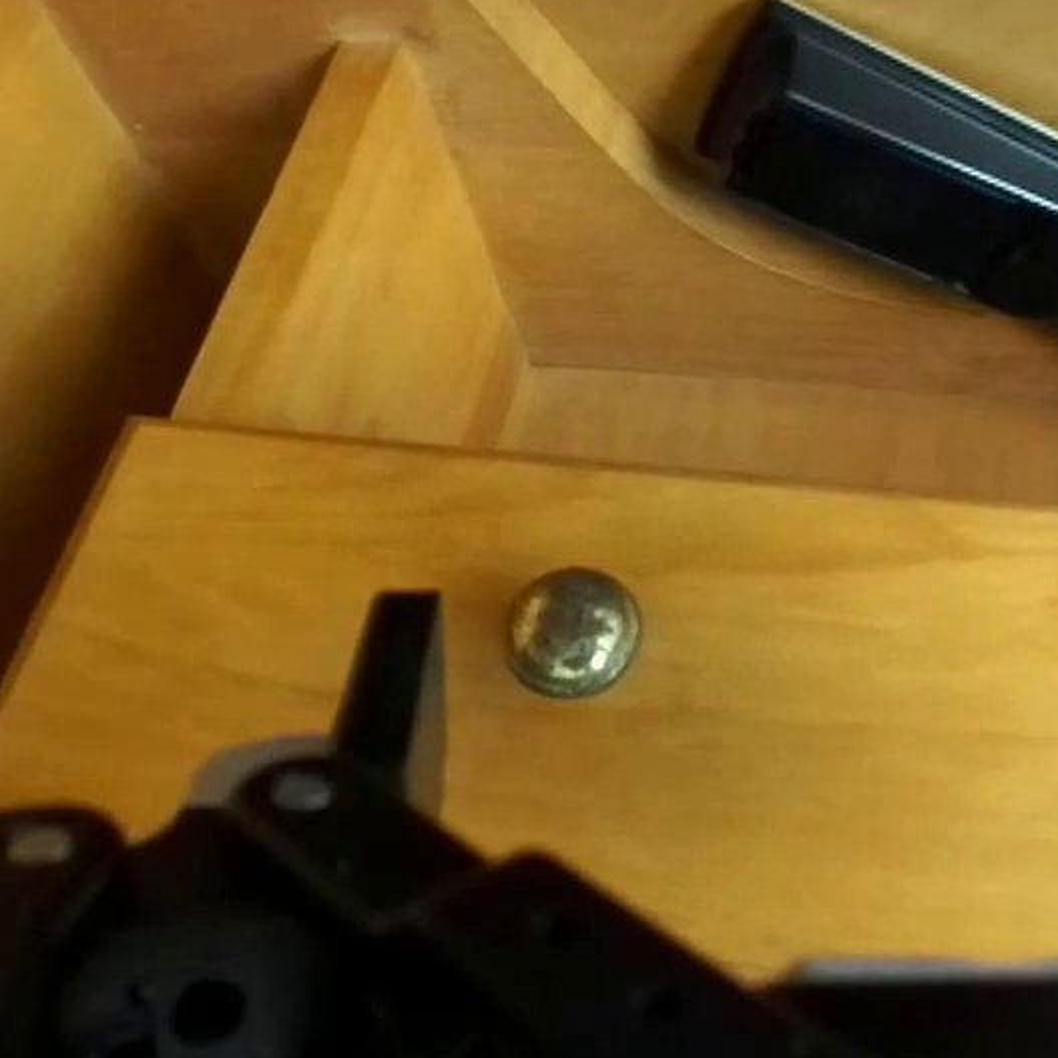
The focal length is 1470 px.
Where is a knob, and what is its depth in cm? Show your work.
Location: (573, 635)
Opposite edges: (508, 633), (639, 633)
Size in the image = 639 − 508 = 131 px
Physical size ≈ 2.0 cm
Distance = focal length × physical size ÷ size in the image = 1470 × 2.0 ÷ 131 = 22.4 cm
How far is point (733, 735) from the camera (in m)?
0.226
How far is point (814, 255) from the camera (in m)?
0.399
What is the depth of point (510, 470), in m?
0.258
